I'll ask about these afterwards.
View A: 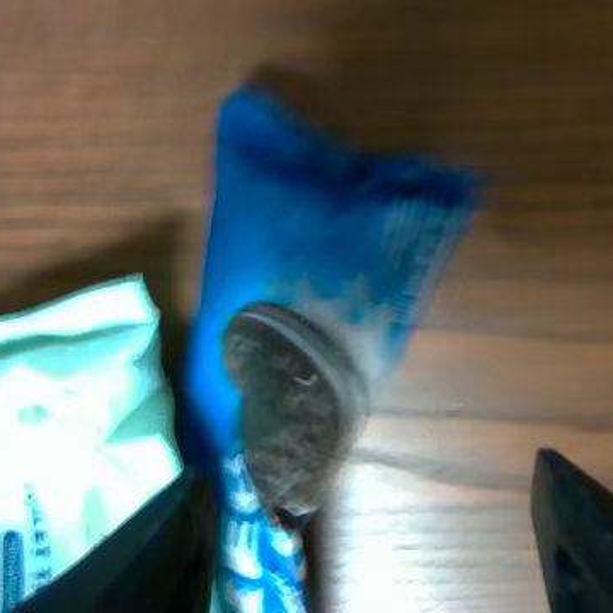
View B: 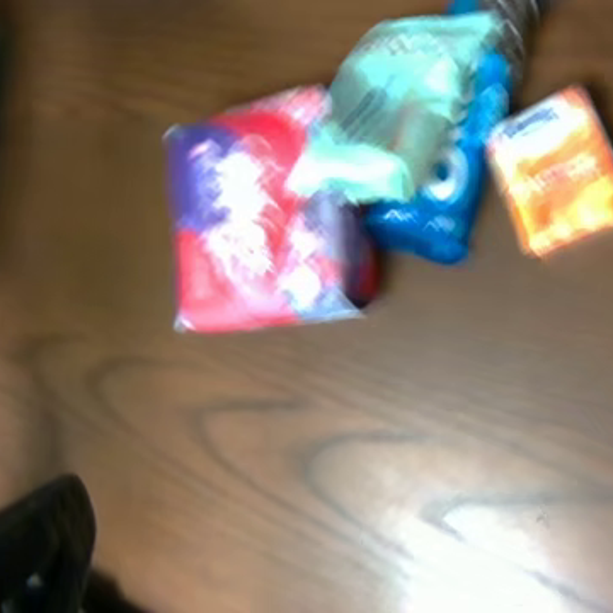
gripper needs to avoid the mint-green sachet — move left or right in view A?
right

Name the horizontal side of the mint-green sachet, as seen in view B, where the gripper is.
left

